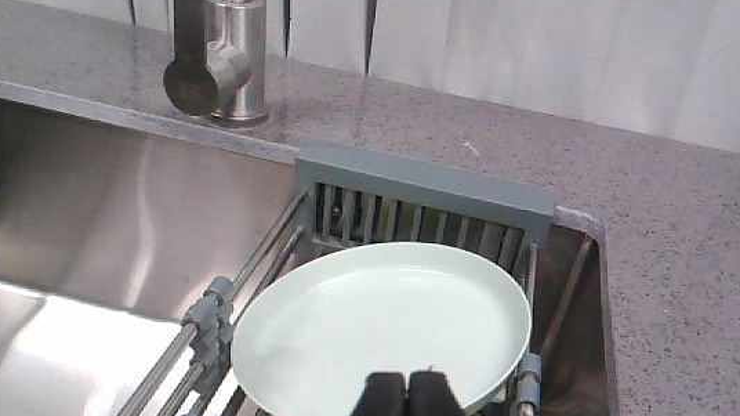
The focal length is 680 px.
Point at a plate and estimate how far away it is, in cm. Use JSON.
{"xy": [405, 307], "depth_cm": 46.0}
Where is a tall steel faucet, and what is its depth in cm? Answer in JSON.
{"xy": [214, 78], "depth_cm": 46.9}
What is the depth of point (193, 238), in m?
0.565
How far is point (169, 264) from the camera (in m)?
0.584
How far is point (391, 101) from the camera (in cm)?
62.0
